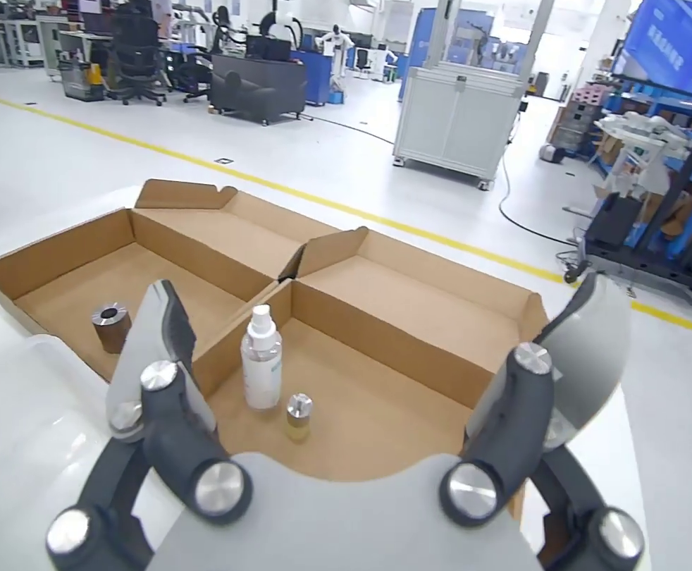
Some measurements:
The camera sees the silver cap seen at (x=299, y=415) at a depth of 0.35 m.
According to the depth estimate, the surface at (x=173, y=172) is 2.53 m from the camera.
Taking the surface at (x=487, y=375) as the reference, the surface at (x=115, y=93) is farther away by 3.62 m.
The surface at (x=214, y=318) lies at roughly 0.48 m from the camera.
